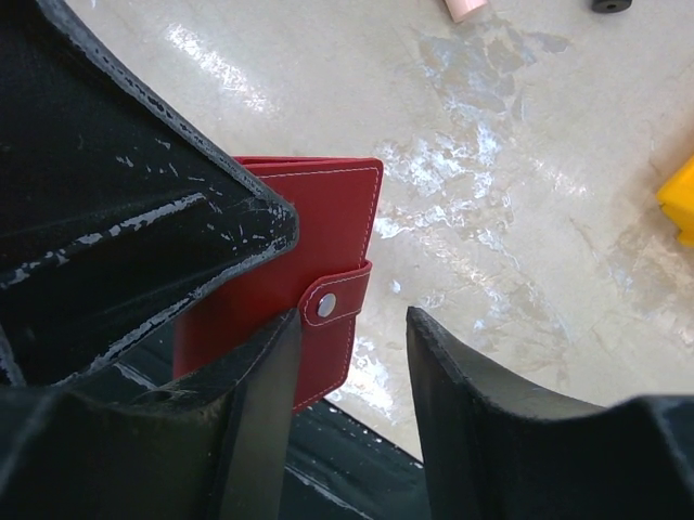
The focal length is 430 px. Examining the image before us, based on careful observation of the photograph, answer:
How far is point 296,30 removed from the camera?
0.30 metres

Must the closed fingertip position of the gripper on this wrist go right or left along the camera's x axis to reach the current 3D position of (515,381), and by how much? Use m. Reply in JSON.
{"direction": "right", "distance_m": 0.033}

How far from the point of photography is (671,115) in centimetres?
33.8

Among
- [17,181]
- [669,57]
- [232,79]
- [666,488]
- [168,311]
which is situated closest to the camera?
[666,488]

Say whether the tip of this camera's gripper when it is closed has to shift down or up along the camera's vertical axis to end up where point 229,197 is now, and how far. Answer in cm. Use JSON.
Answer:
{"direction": "up", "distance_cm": 3.5}

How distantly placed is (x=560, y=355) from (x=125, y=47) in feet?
1.35

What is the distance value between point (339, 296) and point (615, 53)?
0.32m

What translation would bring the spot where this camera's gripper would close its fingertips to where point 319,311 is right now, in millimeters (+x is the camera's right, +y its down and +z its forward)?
(-12, -2, 4)

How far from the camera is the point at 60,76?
70mm

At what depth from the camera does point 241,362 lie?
3.72 inches

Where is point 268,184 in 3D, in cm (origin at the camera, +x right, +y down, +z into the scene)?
(-2.5, -2.3, 12.2)

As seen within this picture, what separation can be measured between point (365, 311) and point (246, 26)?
0.23 m

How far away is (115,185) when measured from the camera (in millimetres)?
84

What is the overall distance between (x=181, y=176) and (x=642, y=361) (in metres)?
0.41

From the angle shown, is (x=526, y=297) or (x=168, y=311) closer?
(x=168, y=311)

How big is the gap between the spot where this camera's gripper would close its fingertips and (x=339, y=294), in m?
0.01

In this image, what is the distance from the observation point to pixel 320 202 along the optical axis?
139 mm

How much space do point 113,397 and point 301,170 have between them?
28.8 cm

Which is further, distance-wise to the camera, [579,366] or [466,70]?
[579,366]

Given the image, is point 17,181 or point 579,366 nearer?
point 17,181

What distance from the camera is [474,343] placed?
0.35 metres

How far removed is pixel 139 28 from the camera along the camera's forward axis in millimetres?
295

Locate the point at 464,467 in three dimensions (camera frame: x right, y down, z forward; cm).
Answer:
(1.7, 3.1, 6.6)

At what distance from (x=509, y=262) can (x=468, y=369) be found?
0.900 feet

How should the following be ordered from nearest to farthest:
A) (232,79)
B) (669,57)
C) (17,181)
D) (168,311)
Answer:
(17,181) → (168,311) → (232,79) → (669,57)

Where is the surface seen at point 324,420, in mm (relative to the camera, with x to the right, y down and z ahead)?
(-25, 126, 346)

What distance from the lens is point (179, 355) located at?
130 mm
